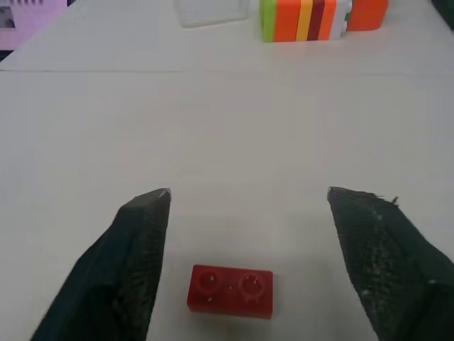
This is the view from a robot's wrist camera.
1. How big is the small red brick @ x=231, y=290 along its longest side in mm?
33 millimetres
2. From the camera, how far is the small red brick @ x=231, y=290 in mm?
111 millimetres
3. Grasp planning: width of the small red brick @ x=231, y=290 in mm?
18 millimetres
